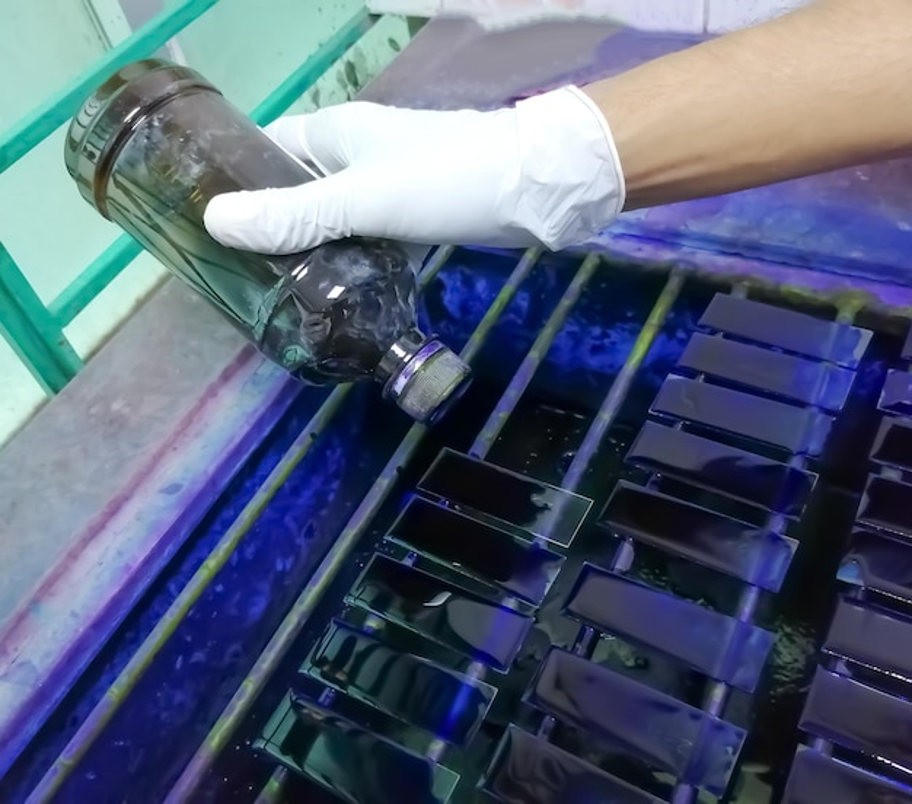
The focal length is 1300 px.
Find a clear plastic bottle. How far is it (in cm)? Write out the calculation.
Pixel: (264, 296)
Opposite edges: (92, 95), (447, 407)
Span in pixels = sqrt((447 - 92)^2 + (407 - 95)^2) = 473 px
Real span ≈ 19.7 cm
Depth = focal length * real span / span in pixels = 1300 * 19.7 / 473 = 54.1 cm
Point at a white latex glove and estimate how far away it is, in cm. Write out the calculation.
Pixel: (436, 176)
Opposite edges: (211, 200), (616, 162)
Span in pixels = sqrt((616 - 211)^2 + (200 - 162)^2) = 407 px
Real span ≈ 17.1 cm
Depth = focal length * real span / span in pixels = 1300 * 17.1 / 407 = 54.6 cm
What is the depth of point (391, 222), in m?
0.54
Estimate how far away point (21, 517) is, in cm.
57.6
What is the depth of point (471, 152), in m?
0.54
